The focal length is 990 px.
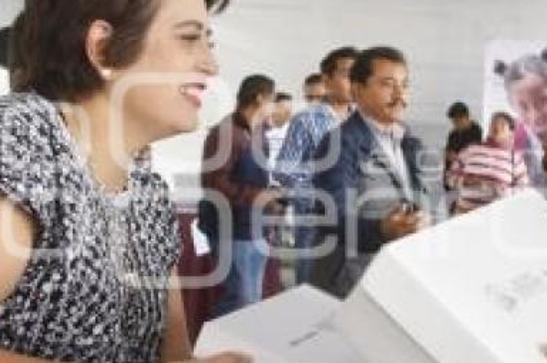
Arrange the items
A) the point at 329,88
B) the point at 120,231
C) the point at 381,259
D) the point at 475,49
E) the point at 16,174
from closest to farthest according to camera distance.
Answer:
the point at 381,259
the point at 16,174
the point at 120,231
the point at 329,88
the point at 475,49

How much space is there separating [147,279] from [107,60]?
0.98 ft

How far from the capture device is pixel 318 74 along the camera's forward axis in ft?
22.7

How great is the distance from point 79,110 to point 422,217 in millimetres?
1780

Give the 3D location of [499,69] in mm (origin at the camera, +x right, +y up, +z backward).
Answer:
(1546, 774, -6654)

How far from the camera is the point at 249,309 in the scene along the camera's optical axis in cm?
128

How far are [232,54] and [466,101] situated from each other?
1735 mm

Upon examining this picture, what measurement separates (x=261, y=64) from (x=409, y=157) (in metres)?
3.66

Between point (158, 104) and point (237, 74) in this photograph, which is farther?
point (237, 74)

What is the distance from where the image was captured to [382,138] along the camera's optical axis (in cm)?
312

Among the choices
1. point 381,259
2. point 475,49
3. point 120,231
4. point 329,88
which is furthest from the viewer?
point 475,49

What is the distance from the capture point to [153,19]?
1.28 metres

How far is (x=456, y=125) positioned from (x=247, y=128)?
6.54ft

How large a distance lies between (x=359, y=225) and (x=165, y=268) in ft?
5.18

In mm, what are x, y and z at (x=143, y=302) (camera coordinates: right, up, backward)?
(-170, -160, -1340)

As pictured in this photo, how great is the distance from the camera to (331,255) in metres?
3.02

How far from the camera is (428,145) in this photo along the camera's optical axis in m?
7.01

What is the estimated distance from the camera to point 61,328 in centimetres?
119

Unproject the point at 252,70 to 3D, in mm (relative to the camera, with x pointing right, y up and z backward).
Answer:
(-144, 811, -7295)

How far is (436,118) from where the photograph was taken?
6993mm

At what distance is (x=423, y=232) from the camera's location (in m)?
1.00

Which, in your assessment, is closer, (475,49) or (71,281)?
(71,281)

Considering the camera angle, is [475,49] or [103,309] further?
[475,49]
